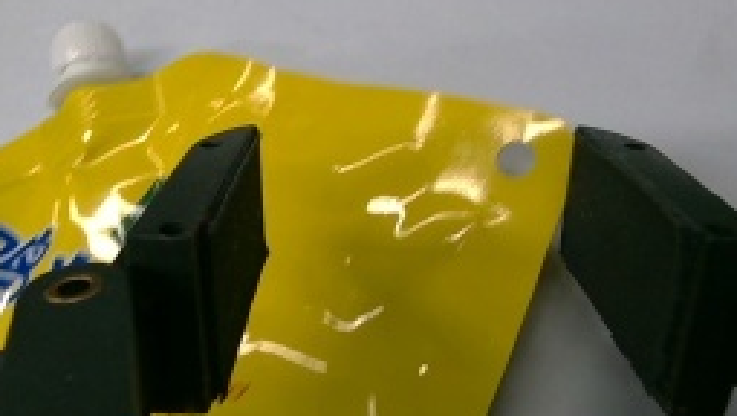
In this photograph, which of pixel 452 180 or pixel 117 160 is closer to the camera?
pixel 452 180

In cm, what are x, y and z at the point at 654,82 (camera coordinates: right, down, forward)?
(6.0, -2.6, 13.0)

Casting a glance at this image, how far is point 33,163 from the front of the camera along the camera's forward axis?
6.16 inches

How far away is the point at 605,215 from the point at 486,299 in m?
0.04

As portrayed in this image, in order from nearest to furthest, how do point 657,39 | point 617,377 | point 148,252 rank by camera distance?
point 148,252
point 617,377
point 657,39

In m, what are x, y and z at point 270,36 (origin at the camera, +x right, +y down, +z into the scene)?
(-0.028, -0.049, 0.174)

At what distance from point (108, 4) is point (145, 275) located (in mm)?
169

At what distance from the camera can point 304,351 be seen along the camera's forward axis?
118 mm

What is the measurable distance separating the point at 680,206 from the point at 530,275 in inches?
1.59

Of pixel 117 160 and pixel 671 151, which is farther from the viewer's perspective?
pixel 117 160

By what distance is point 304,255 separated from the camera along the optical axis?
0.12 meters

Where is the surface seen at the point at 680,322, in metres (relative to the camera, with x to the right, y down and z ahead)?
(0.035, 0.013, 0.072)

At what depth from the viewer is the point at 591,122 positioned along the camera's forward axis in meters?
0.13

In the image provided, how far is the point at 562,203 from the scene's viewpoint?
0.10 meters

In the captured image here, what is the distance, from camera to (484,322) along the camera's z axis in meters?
0.11

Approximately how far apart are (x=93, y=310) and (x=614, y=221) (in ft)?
0.21

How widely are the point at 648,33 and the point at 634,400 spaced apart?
0.08m

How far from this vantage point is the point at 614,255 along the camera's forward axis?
0.276ft

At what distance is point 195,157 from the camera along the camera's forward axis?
0.09 metres

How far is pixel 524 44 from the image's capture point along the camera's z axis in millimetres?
145

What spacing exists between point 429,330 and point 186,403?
0.05 meters

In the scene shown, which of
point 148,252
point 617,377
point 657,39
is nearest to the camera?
point 148,252

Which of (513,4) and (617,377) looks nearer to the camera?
(617,377)
